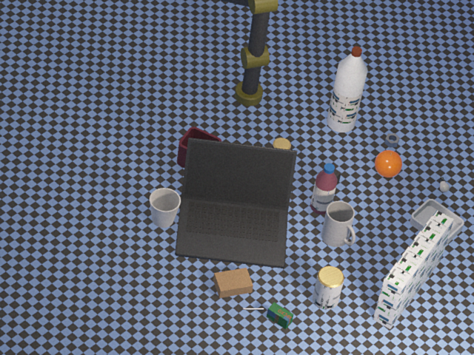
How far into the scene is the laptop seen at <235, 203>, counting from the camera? 5.08 meters
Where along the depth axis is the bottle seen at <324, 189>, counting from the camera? 5.02 meters
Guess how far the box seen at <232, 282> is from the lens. 4.87 meters
